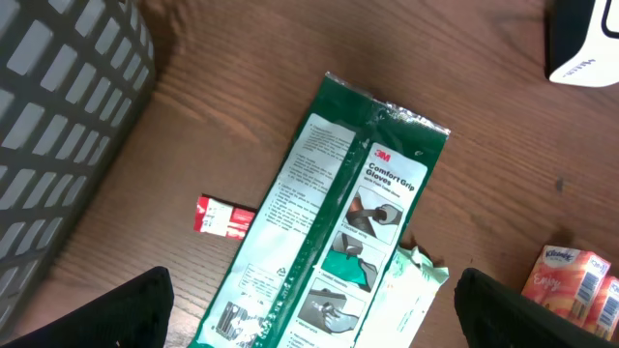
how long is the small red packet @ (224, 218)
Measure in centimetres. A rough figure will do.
around 5 centimetres
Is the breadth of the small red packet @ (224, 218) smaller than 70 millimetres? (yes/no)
yes
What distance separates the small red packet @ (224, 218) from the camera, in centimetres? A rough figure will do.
Approximately 30 centimetres.
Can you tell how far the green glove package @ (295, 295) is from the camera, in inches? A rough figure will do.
Estimated at 11 inches.
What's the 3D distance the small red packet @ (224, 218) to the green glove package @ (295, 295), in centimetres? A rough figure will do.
roughly 10 centimetres
